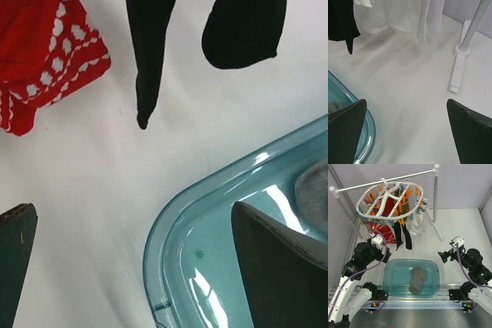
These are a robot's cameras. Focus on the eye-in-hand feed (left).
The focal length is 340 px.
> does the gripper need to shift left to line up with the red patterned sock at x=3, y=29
Yes
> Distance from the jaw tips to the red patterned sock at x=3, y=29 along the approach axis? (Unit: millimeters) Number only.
98
